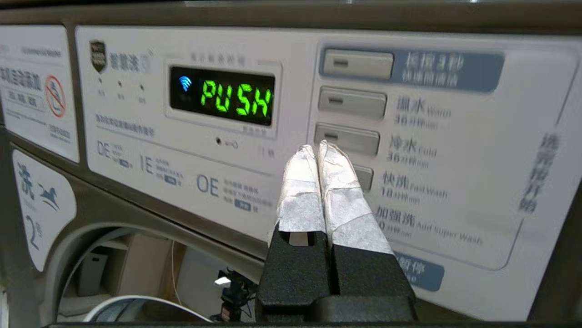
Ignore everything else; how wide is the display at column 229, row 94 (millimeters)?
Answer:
~27 millimeters
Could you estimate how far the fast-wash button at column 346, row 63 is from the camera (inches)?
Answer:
~5.7 inches
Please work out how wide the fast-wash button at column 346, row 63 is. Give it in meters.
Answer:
~0.012 meters
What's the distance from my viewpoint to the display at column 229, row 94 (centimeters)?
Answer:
~17.5 centimeters
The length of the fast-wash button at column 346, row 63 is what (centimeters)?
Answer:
~3.3 centimeters
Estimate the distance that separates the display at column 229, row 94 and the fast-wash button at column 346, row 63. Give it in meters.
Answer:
~0.071 meters
